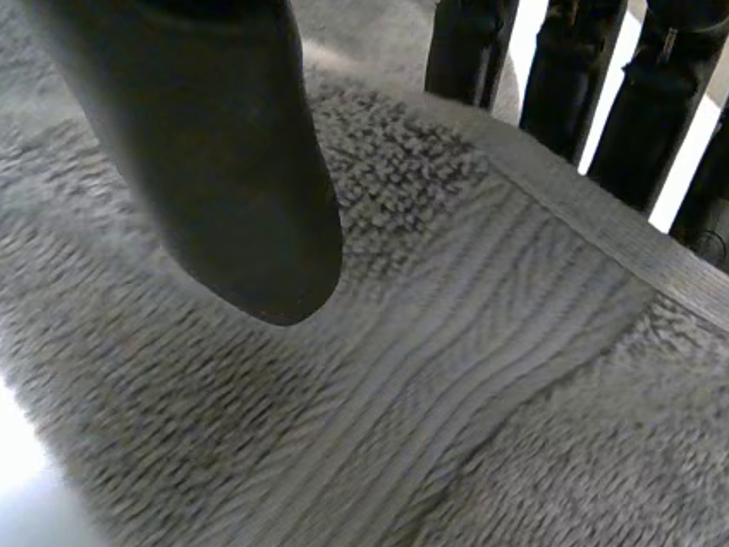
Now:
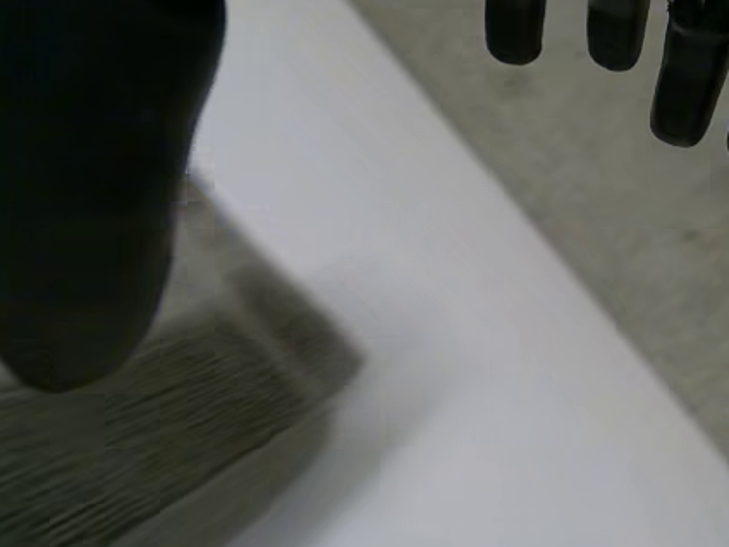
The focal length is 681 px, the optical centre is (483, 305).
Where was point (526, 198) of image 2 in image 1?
out of view
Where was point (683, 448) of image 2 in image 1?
out of view
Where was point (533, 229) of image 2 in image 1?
out of view
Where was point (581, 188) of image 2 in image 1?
out of view
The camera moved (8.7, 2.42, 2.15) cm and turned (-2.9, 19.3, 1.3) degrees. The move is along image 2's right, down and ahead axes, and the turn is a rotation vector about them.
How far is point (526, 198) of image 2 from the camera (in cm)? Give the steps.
Match in image 1: out of view, so can't triangulate
Depth: about 62.4 cm
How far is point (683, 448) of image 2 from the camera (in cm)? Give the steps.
Match in image 1: out of view, so can't triangulate
Depth: about 58.0 cm
